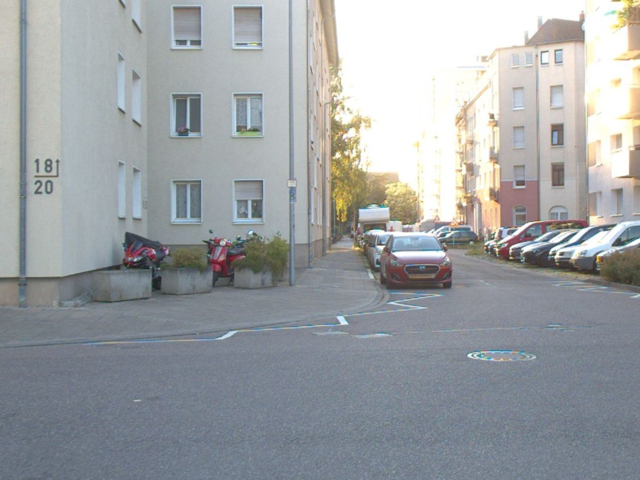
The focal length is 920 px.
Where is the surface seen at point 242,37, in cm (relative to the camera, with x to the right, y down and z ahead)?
(-292, -729, 3474)

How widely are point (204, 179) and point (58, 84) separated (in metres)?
16.7

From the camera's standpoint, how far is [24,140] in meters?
17.7

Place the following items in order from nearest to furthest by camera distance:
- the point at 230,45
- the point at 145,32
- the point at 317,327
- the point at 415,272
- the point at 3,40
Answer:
the point at 317,327 → the point at 3,40 → the point at 415,272 → the point at 145,32 → the point at 230,45

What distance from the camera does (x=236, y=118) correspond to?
34765 mm

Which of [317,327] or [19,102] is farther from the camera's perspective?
[19,102]

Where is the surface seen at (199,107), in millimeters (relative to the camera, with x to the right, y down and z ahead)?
(-4513, -4771, 34860)

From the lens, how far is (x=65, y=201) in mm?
17956

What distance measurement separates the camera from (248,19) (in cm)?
3474

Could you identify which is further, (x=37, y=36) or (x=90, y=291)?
(x=90, y=291)

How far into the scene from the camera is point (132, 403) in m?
8.29

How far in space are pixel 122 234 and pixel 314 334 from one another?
10.8 metres

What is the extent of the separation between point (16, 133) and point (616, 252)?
17.8 m

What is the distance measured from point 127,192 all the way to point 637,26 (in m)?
27.7

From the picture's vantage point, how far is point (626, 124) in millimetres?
45729

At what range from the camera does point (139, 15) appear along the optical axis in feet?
94.2

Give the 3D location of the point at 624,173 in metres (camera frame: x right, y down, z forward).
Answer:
(14.62, -3.04, 43.29)

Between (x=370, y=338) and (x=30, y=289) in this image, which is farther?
(x=30, y=289)

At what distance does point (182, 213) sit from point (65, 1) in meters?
17.2

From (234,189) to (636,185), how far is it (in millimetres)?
21307

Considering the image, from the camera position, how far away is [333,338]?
47.5 feet

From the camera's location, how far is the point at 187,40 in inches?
1370

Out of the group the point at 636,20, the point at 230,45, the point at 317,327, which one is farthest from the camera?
the point at 636,20
